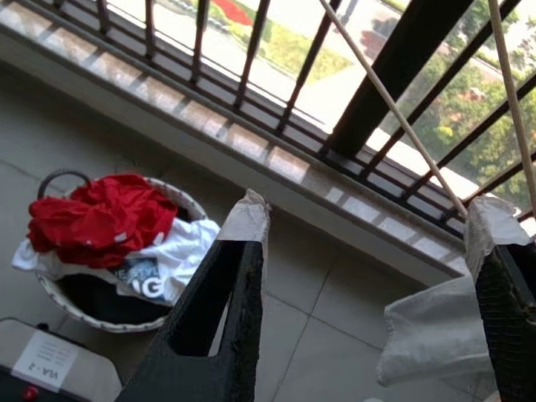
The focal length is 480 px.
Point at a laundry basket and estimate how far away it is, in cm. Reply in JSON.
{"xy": [191, 211], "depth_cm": 116.2}
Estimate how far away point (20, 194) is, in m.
1.357
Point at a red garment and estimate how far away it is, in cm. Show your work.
Position in the image: (95, 226)
Edges: (89, 184), (117, 264)
Size in the image = √((117 - 89)² + (264 - 184)²) = 85 px
Actual size ≈ 18.0 cm
Distance = focal length × actual size / size in the image = 480 × 18.0 / 85 = 101.6 cm
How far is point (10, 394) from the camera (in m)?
0.985
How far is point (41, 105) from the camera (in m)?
1.442
